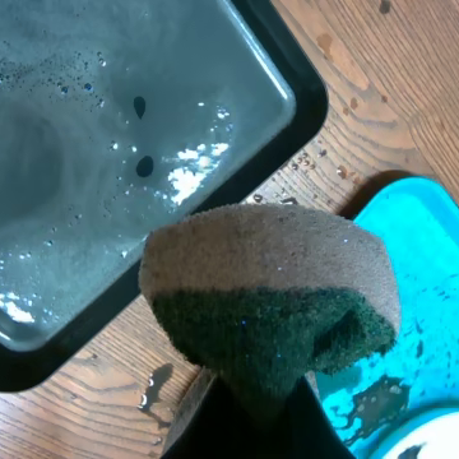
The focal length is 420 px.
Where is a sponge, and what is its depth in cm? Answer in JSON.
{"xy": [269, 287], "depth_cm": 6.6}
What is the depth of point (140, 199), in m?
0.269
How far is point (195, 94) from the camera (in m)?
0.263
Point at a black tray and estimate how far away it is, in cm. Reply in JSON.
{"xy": [297, 102], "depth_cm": 27.8}
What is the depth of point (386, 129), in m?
0.318
